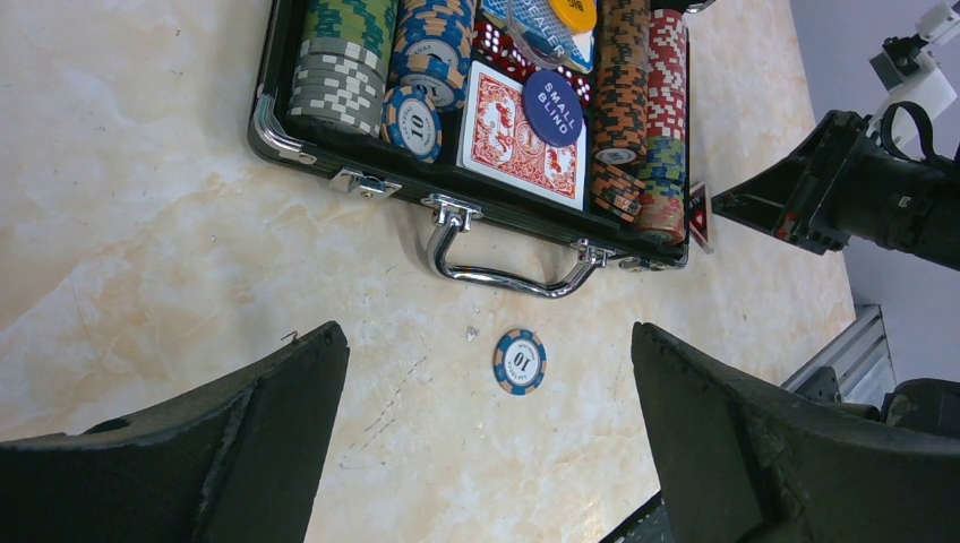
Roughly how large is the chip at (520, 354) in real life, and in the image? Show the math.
Physical size ≈ 3.9 cm
Edge pixels: (513, 394), (525, 330)
Size in the image = √((525 - 513)² + (394 - 330)²) = 65 px
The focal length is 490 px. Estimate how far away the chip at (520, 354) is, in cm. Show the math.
Depth = focal length · physical size / size in the image = 490 · 3.9 / 65 = 29.4 cm
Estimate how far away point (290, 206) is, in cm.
23.0
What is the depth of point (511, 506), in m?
0.288
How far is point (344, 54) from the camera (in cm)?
20.4
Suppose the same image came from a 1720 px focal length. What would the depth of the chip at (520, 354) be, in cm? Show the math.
Depth = focal length · physical size / size in the image = 1720 · 3.9 / 65 = 103.2 cm
